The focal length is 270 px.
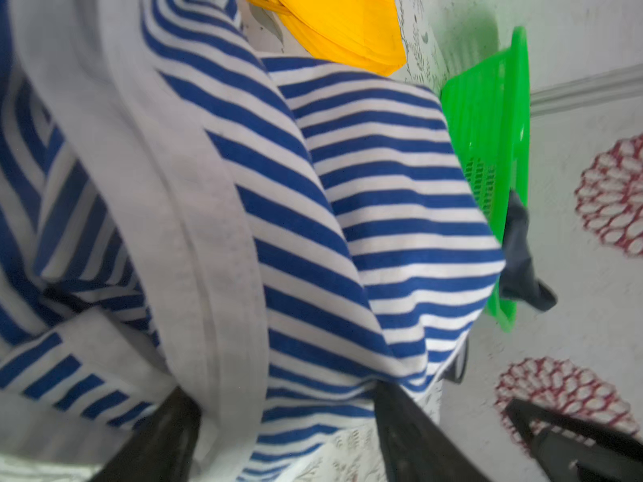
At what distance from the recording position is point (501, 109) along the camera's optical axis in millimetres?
357

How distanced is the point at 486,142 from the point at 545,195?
1.086 ft

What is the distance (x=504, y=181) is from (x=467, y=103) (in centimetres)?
13.9

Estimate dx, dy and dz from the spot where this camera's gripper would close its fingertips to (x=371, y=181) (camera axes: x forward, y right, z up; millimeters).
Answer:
(5, 29, 70)

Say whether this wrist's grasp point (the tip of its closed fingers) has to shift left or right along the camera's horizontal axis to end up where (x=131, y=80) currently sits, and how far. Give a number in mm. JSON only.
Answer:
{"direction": "left", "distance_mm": 33}

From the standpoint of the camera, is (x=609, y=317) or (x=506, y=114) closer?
(x=506, y=114)

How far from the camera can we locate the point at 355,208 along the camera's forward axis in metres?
0.10

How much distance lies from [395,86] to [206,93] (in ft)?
0.25

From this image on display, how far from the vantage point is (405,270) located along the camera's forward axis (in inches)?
3.87

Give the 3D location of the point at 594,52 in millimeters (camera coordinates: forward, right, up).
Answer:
(493, 440, 288)

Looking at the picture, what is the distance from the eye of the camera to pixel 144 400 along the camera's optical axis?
0.274 feet

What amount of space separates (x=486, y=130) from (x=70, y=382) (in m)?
0.44

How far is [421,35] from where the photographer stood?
375mm

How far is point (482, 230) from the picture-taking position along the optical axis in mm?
119

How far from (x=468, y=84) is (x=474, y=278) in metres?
0.40

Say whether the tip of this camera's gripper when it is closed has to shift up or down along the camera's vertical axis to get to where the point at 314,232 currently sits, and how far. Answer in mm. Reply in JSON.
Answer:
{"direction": "up", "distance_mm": 53}

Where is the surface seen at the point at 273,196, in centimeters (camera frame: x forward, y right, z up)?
(7.6, -1.4, 1.2)

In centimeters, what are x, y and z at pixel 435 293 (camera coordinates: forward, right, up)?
(10.6, 4.2, -1.8)

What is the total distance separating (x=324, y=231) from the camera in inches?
3.19

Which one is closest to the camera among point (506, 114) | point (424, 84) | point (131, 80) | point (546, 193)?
point (131, 80)

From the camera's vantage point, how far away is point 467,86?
0.41 m

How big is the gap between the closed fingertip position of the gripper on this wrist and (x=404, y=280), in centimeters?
5.5

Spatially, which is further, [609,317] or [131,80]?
[609,317]

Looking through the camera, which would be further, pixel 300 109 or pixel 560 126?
pixel 560 126

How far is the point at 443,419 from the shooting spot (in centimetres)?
61.6

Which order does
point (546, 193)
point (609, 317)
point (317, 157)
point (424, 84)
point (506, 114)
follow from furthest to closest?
point (546, 193), point (609, 317), point (424, 84), point (506, 114), point (317, 157)

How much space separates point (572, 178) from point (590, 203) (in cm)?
5.4
